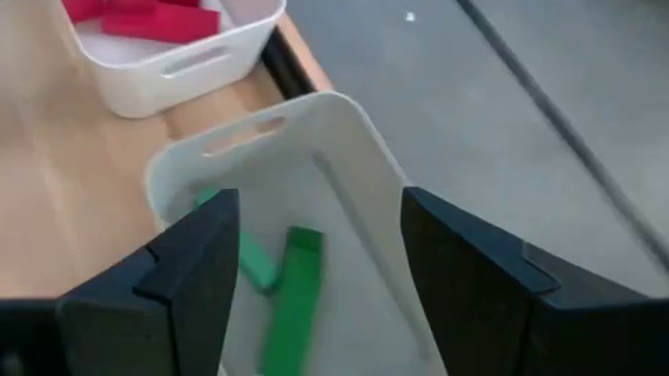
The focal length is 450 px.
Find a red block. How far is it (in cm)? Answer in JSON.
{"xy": [179, 24], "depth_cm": 36.6}
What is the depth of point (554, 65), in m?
1.877
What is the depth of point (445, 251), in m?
0.082
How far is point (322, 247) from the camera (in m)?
0.307
